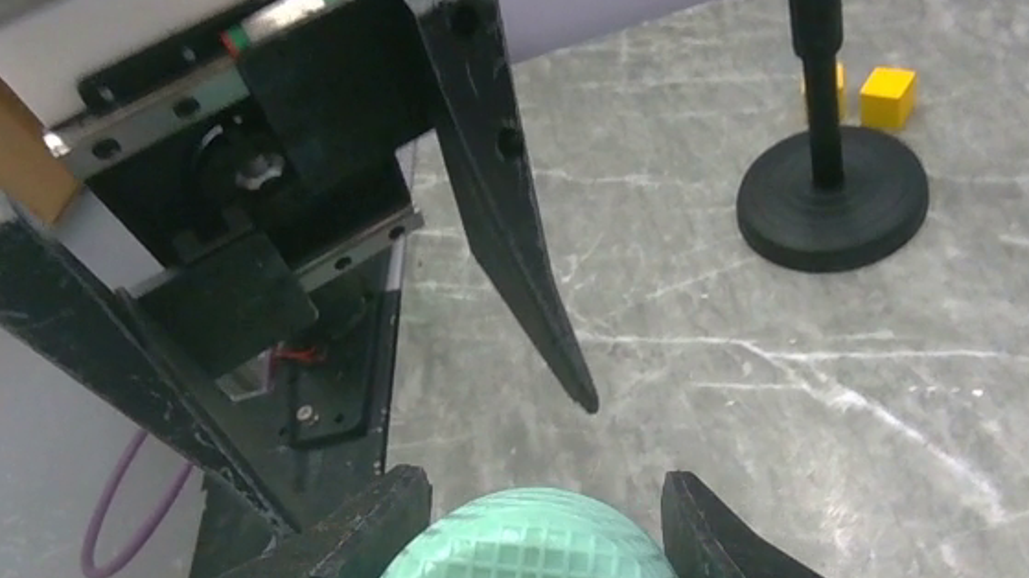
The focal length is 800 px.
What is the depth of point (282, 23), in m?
0.179
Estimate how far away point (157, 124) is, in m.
0.182
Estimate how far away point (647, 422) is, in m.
0.435
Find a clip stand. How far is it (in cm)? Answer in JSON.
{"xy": [832, 190], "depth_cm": 46.3}
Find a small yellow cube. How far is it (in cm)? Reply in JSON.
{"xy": [893, 83], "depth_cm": 48.6}
